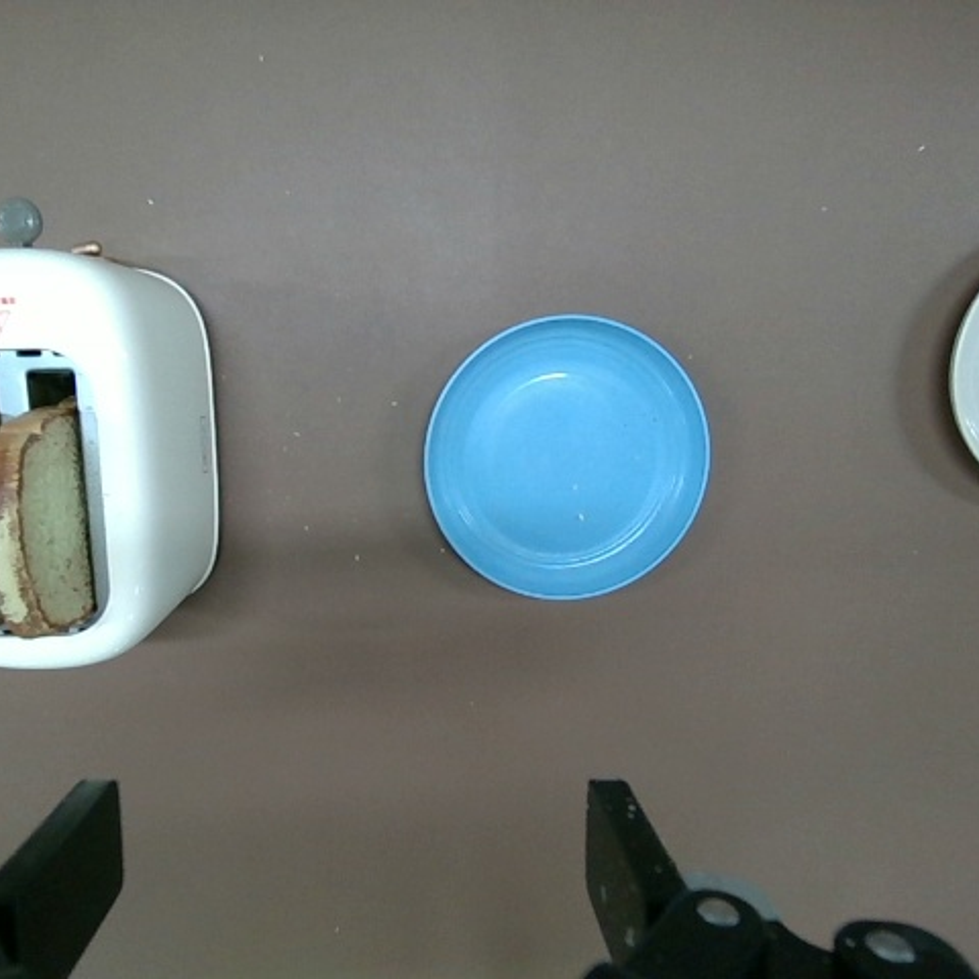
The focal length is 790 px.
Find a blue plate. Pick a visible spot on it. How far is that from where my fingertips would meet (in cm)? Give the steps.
Where the fingertips would meet: pixel (357, 796), depth ≈ 16.4 cm
Blue plate: pixel (565, 464), depth ≈ 56.4 cm
Forward = object depth - fingertip depth = 56.4 - 16.4 = 40.0 cm
Right of the fingertips ≈ 12.4 cm
Down from the fingertips ≈ -8.6 cm
Distance = √(forward² + right² + down²) = √(40.0² + 12.4² + (-8.6)²) = 42.8 cm
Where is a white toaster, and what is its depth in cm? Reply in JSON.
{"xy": [13, 327], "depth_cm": 39.3}
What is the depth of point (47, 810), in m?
0.611
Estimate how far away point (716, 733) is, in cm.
60.5
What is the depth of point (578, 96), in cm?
53.0
